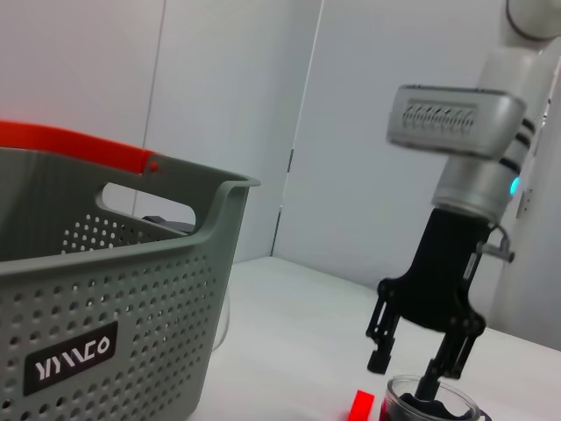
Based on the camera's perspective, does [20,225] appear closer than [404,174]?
Yes

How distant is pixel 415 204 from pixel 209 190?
21.39 inches

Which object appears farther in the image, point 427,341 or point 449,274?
point 427,341

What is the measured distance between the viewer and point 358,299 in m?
0.85

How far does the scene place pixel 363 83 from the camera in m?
0.93

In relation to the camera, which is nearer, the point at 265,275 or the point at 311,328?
the point at 311,328

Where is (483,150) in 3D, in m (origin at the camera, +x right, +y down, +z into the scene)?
(0.139, -0.042, 0.359)

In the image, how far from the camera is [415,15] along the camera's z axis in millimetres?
881

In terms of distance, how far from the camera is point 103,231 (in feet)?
1.65

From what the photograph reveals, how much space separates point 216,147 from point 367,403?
440mm

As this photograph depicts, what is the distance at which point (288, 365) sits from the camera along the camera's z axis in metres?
0.56

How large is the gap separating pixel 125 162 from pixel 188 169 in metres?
0.07

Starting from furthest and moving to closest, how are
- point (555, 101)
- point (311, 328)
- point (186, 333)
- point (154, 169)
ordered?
point (555, 101) → point (311, 328) → point (154, 169) → point (186, 333)

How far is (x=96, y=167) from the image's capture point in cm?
50.1

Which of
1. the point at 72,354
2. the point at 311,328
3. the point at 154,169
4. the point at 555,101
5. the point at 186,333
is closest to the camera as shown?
the point at 72,354

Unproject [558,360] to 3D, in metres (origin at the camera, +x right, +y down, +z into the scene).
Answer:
(0.398, 0.205, 0.755)

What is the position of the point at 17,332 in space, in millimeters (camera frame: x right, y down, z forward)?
(-115, 53, 240)

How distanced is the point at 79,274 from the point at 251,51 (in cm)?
59.8

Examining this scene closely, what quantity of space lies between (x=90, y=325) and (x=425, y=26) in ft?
2.55

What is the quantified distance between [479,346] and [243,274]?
1.193 feet

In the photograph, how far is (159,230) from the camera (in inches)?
18.76

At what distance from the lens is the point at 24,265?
0.23 m

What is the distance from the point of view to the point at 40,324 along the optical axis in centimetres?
25.0
